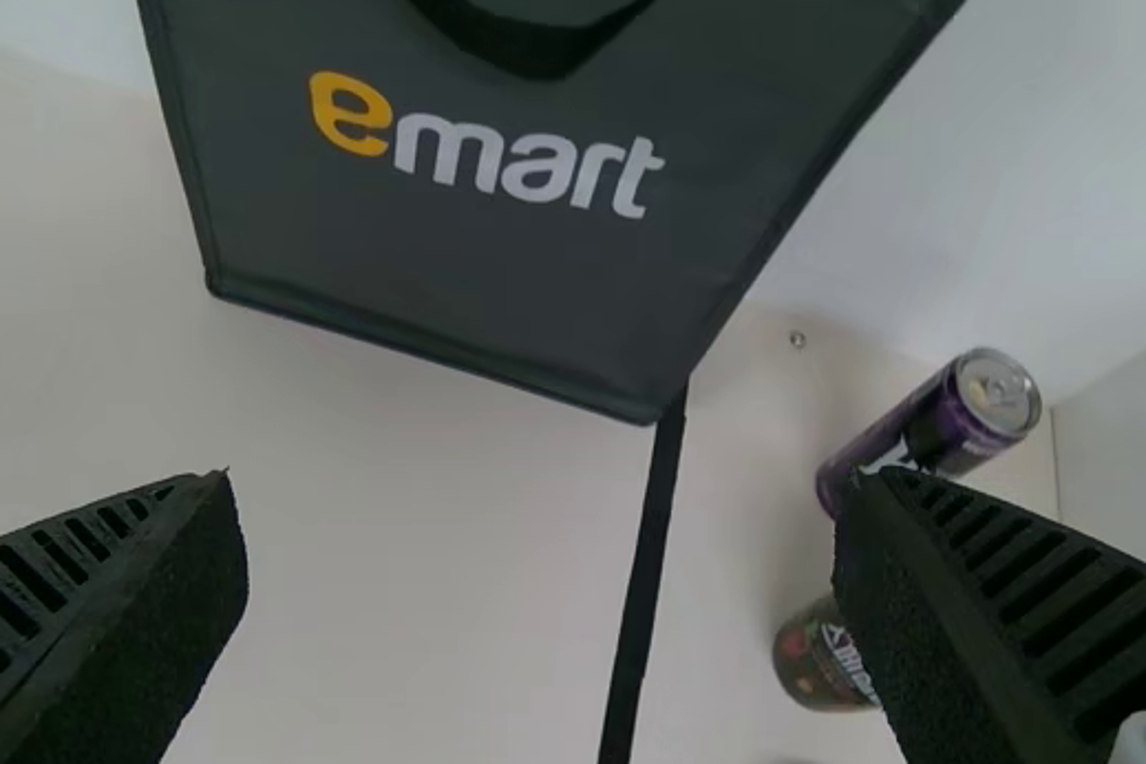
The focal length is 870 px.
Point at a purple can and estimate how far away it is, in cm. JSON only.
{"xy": [981, 405], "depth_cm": 46.2}
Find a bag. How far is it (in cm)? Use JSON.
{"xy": [515, 146], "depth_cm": 36.4}
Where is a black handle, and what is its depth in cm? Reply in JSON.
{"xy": [535, 51], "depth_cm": 32.0}
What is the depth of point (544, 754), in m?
0.465
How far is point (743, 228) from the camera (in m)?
0.407
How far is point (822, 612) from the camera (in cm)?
47.3
